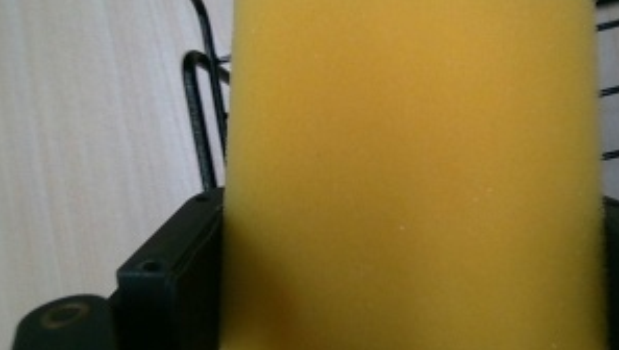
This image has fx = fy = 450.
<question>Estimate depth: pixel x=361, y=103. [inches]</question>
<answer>2.7 inches</answer>
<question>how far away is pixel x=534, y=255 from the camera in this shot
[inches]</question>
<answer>2.7 inches</answer>
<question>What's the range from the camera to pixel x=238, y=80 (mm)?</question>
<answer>75 millimetres</answer>
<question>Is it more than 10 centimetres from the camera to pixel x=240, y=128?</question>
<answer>no</answer>
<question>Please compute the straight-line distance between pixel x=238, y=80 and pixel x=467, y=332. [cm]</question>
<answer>5.4 centimetres</answer>
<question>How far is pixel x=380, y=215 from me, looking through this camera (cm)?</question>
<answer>7.0 centimetres</answer>
